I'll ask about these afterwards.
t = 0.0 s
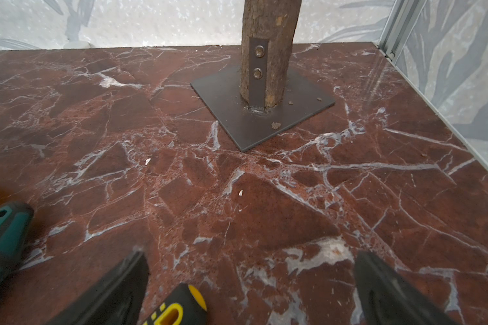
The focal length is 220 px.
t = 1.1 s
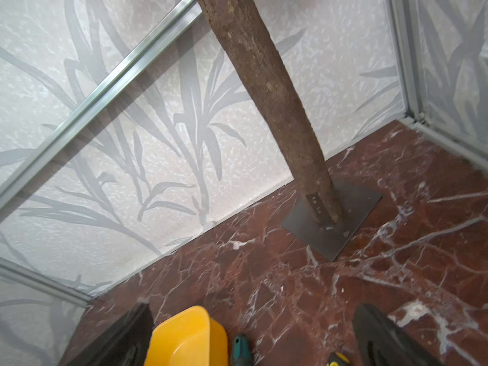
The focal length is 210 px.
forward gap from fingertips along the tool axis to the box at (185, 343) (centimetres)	18.3
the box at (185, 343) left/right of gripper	left
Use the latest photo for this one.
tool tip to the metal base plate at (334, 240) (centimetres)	31.5
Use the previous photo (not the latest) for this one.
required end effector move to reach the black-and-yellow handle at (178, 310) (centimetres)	left by 4.1; down by 5.1; forward by 0.7
